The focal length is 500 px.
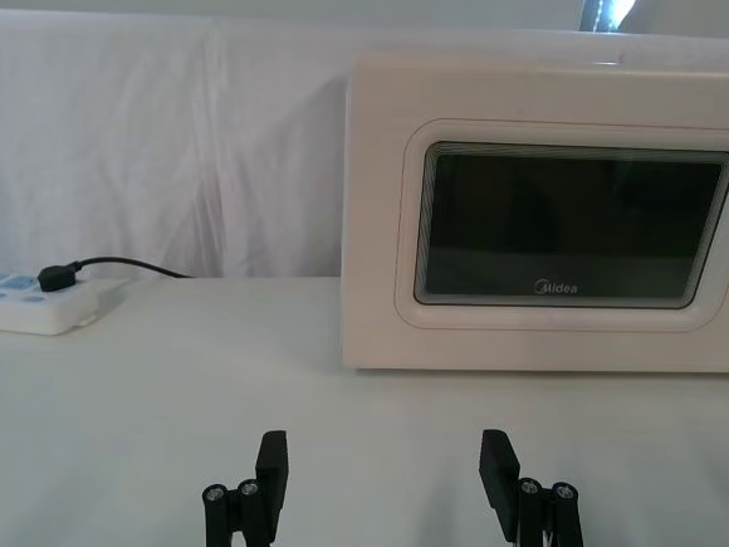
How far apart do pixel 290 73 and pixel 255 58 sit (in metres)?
0.04

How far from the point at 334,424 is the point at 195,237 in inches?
15.35

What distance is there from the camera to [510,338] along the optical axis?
40.5cm

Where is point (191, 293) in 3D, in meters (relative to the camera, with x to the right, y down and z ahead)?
(-0.198, 0.023, 0.568)

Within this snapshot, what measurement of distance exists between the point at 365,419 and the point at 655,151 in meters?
0.28

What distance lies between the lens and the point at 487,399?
39.7cm

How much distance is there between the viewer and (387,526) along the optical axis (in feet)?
0.92

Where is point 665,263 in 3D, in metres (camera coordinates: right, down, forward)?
(0.237, -0.008, 0.393)

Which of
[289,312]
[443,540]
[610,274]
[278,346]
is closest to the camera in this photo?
[443,540]

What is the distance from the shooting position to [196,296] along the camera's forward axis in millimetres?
564

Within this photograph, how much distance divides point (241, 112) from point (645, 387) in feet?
1.72

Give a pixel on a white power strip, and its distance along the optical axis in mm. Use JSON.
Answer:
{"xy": [25, 303], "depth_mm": 457}

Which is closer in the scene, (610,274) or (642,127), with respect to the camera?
(642,127)

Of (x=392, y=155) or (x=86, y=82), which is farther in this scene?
(x=86, y=82)

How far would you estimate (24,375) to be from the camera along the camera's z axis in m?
0.40

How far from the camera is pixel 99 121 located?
594mm

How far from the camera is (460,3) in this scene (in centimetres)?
81.6

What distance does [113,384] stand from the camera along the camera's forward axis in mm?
398
